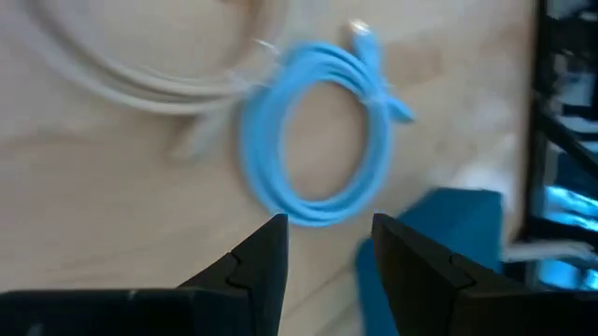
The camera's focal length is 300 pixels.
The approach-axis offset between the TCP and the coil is 15.1 cm.
